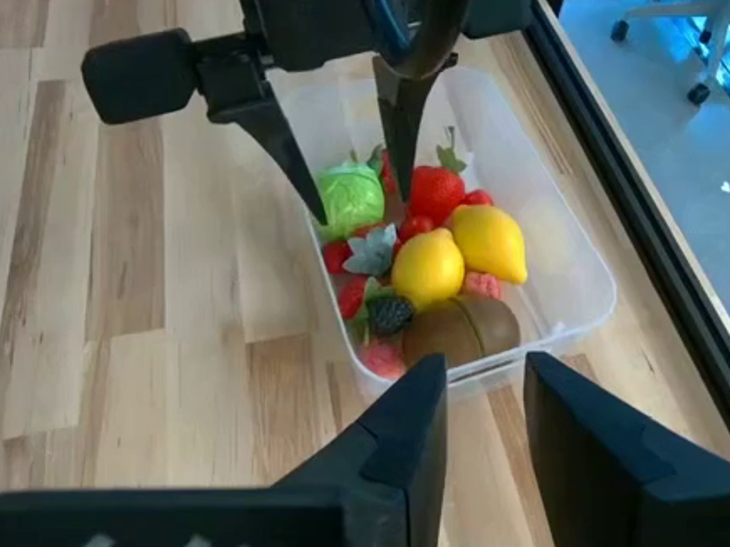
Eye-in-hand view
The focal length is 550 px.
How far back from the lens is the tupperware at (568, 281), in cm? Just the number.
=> 32.4
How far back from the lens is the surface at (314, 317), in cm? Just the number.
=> 34.1
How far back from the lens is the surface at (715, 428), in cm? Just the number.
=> 30.1
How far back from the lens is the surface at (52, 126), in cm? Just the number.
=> 42.1
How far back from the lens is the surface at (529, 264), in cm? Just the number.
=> 35.1
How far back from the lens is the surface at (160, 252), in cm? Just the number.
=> 36.7
